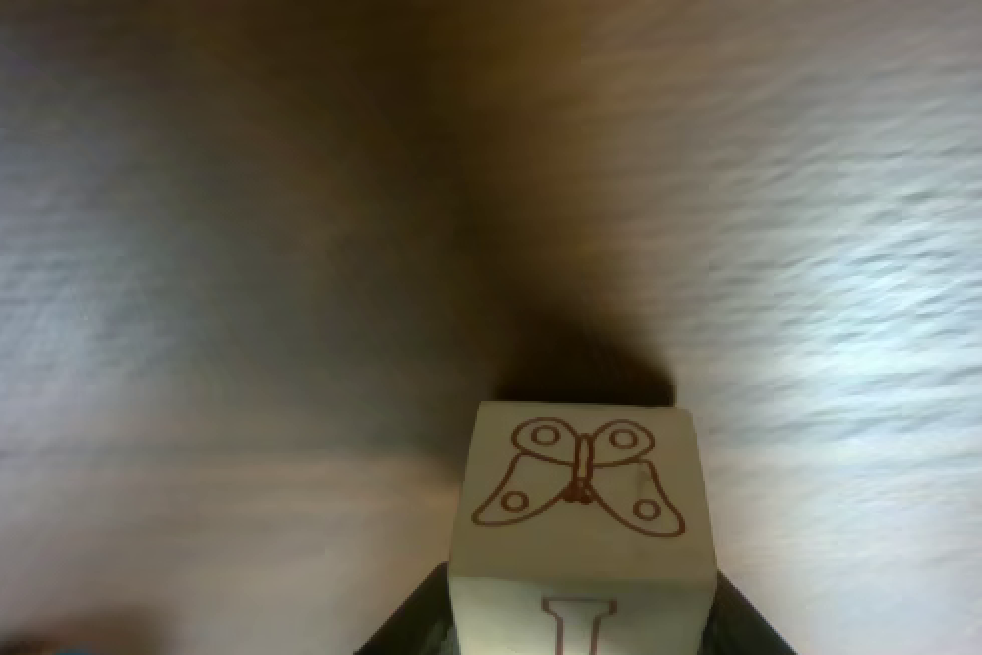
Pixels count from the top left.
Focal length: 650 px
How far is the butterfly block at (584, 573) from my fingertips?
approximately 2.3 centimetres

